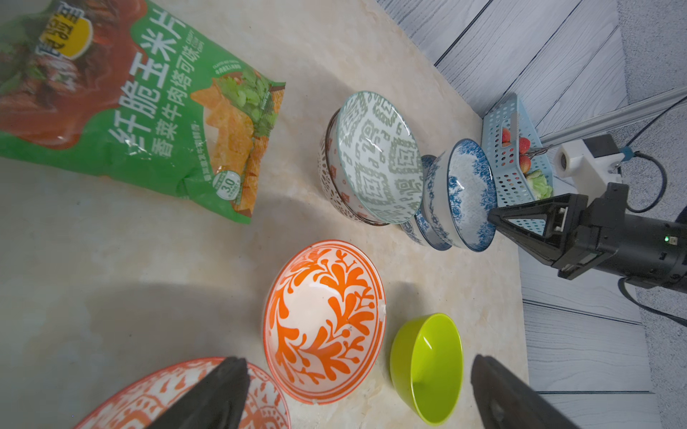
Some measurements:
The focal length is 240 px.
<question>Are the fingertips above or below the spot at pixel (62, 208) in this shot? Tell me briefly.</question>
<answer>The fingertips appear below the spot at pixel (62, 208) in the shot.</answer>
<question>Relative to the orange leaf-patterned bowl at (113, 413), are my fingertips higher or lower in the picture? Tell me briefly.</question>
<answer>In the picture, the fingertips appear higher than the orange leaf-patterned bowl at (113, 413).</answer>
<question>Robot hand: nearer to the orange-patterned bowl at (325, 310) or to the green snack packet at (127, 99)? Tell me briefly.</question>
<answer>The orange-patterned bowl, it's closer.</answer>
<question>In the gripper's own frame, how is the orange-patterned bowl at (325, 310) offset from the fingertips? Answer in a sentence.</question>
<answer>It's 2.3 cm left, 8.7 cm down and 10.9 cm forward in the gripper's frame.</answer>
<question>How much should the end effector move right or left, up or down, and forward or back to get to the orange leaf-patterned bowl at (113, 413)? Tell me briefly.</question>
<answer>Head 11.5 cm left, 4.1 cm down and 0.3 cm forward.</answer>
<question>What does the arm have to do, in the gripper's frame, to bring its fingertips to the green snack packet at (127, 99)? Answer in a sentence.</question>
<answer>Move the gripper 12.8 cm left, 8.6 cm up and 9.1 cm forward.</answer>
